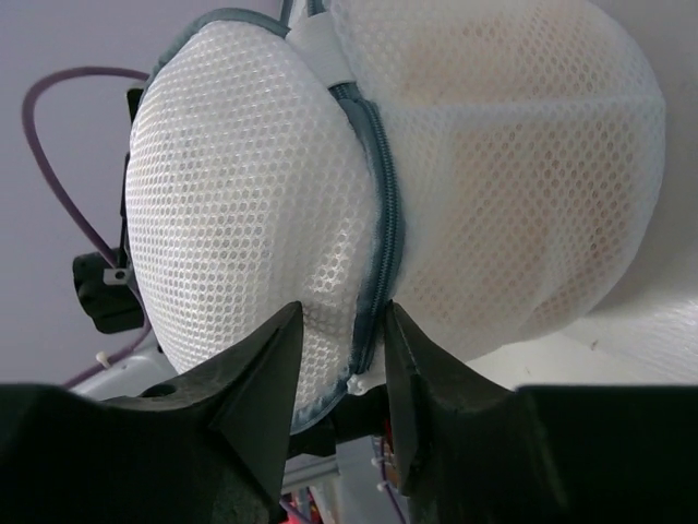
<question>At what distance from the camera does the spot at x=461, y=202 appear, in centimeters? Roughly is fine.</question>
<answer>13 cm</answer>
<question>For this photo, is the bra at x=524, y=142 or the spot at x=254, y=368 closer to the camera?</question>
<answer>the spot at x=254, y=368</answer>
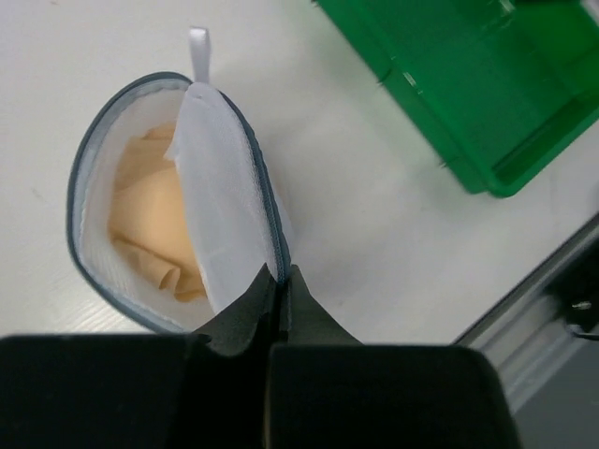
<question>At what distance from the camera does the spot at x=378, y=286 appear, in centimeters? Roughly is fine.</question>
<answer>40 cm</answer>
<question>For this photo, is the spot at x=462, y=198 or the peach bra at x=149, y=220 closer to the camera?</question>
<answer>the peach bra at x=149, y=220</answer>
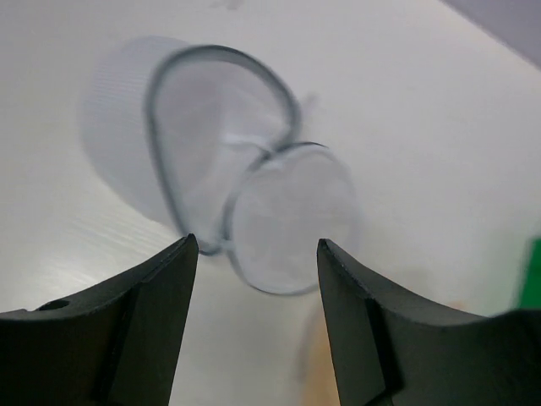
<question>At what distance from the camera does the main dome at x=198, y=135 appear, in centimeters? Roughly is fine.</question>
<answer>36 cm</answer>
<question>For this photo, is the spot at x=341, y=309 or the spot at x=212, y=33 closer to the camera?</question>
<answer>the spot at x=341, y=309</answer>
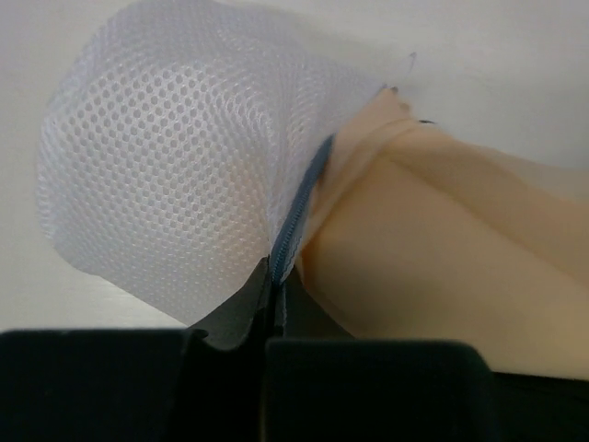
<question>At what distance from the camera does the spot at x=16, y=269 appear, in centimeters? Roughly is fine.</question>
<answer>27 cm</answer>
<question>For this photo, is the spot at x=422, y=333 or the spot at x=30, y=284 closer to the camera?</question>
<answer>the spot at x=422, y=333</answer>
